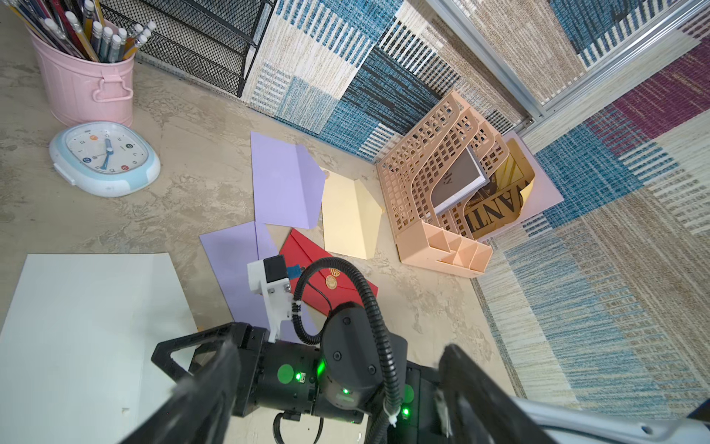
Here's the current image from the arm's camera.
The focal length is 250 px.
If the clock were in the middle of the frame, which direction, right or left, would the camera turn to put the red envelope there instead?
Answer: Right.
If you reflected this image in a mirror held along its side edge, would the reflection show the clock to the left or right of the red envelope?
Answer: Right.
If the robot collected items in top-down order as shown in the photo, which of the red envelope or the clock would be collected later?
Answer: The red envelope.
